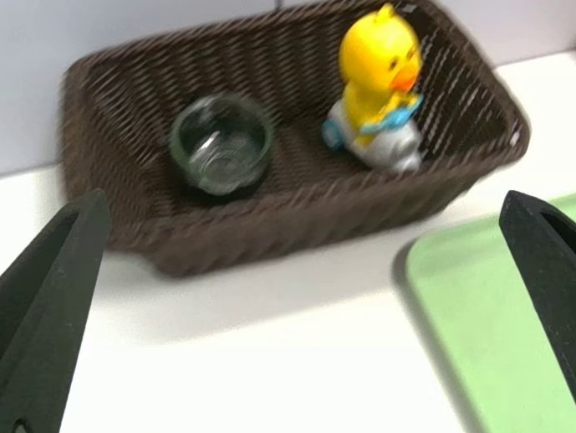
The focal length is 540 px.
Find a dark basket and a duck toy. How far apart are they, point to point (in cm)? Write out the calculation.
Dark basket: at (323, 202), depth ≈ 32.1 cm
Duck toy: at (369, 126), depth ≈ 40.9 cm
Gap in the image plane ≈ 7.5 cm
Depth gap = 40.9 - 32.1 = 8.8 cm
Straight-line distance = sqrt(gap in the image plane^2 + depth gap^2) = sqrt(7.5^2 + 8.8^2) = 11.6 cm
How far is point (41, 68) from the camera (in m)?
0.436
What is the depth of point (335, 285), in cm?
39.7
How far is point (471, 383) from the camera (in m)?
0.331
